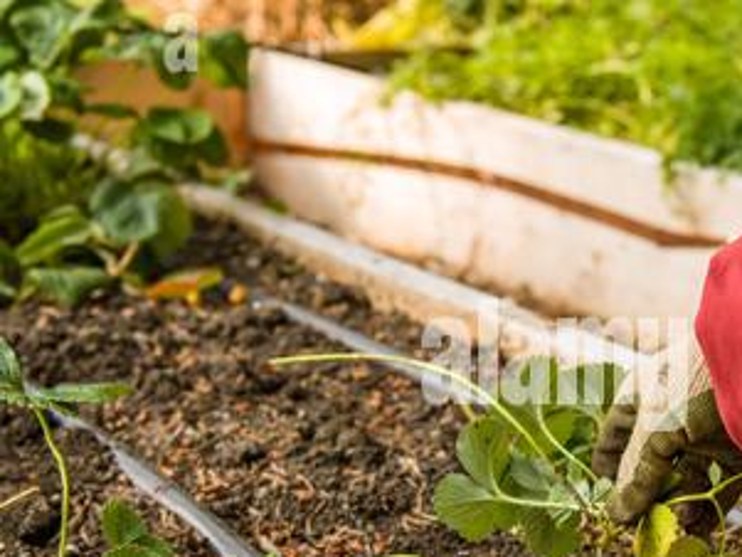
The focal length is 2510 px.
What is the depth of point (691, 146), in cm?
256.6
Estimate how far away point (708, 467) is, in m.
1.75
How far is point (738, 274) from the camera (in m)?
1.55
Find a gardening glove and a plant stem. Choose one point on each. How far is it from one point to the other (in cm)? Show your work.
Gardening glove: at (669, 439), depth ≈ 169.1 cm
Plant stem: at (420, 365), depth ≈ 186.0 cm
Offset in the image plane ≈ 18.4 cm
Depth offset = 186.0 - 169.1 = 16.9 cm
Total distance = √(offset in the image plane² + depth offset²) = √(18.4² + 16.9²) = 25.0 cm
